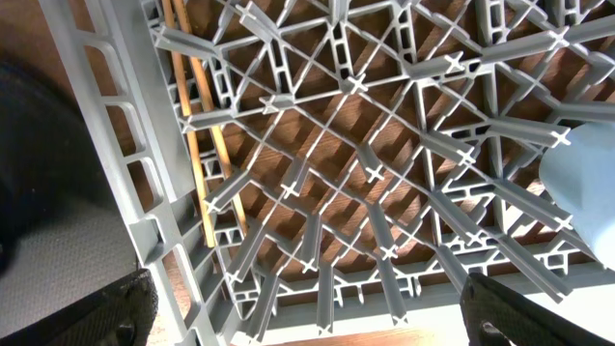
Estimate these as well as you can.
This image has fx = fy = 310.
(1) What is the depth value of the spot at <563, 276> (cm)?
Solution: 27.6
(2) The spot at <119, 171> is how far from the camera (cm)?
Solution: 19.7
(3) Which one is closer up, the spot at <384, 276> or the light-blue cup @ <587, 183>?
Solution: light-blue cup @ <587, 183>
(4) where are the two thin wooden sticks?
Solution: they're lying in the grey rack, along its left side.
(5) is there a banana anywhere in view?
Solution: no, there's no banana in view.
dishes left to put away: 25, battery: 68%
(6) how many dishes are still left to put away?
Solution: there are 25 dishes left to put away.
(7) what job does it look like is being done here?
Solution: it looks like dishes are being put in or taken out of a drying rack.
